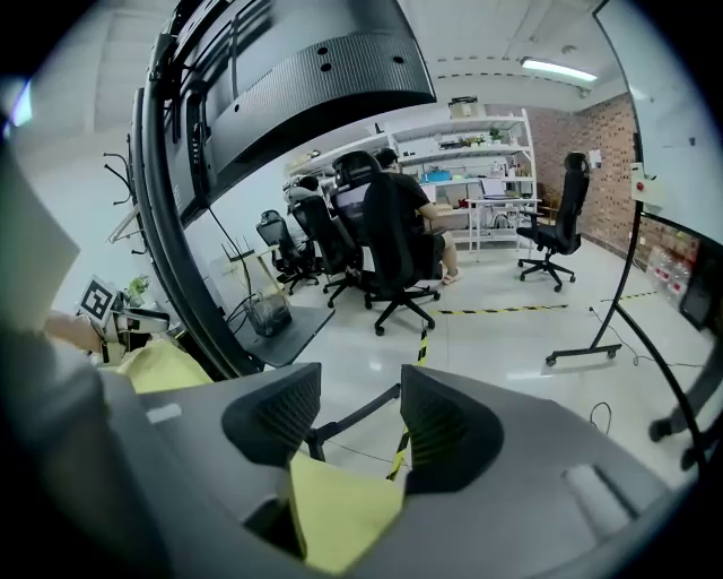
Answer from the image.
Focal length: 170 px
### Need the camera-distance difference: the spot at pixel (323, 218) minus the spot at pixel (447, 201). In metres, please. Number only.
-0.99

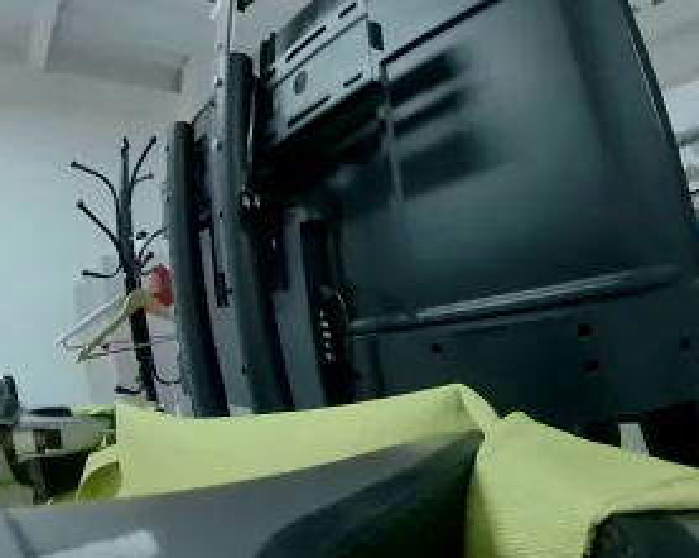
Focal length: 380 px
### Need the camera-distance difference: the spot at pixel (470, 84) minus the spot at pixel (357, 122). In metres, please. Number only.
-0.07

